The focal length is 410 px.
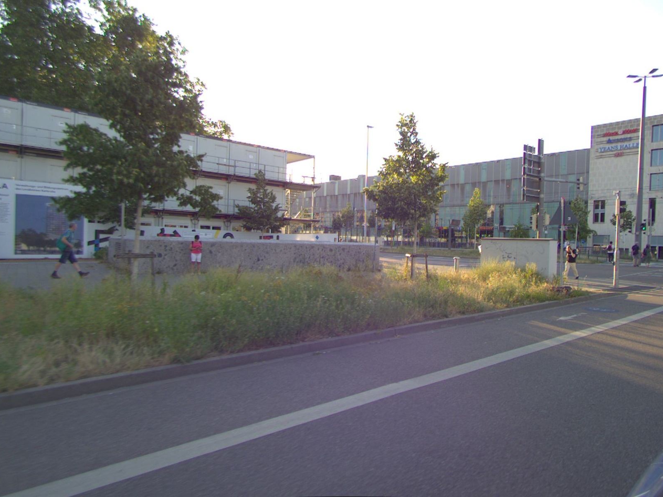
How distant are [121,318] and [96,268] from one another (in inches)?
499

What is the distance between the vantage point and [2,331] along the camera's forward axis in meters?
5.36

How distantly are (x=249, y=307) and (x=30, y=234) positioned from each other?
22288 mm

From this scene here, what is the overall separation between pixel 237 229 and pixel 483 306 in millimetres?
26703

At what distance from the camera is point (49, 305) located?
648 centimetres

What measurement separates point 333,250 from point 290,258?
2.57 m

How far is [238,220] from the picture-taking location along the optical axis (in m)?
31.9

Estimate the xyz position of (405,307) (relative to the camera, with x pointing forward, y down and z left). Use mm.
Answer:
(7793, 1081, -1419)

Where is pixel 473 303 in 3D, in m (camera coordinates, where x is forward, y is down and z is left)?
(8.92, 1.16, -3.13)

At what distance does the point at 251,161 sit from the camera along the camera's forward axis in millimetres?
32252

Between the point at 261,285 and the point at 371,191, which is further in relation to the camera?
the point at 371,191

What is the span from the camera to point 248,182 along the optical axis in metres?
32.4

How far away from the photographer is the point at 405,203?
1456cm

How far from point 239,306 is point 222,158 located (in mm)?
26892

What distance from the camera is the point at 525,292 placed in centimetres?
1069

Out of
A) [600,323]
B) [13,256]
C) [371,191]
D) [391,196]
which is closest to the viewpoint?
[600,323]

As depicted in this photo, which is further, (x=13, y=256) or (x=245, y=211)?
(x=245, y=211)

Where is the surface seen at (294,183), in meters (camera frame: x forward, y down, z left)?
(34.81, -5.26, 3.06)

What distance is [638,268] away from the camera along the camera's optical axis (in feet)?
84.1

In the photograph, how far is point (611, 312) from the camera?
357 inches

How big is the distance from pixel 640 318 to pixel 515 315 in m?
2.50

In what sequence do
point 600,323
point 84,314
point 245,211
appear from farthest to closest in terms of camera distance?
point 245,211 → point 600,323 → point 84,314

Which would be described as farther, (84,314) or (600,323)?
(600,323)
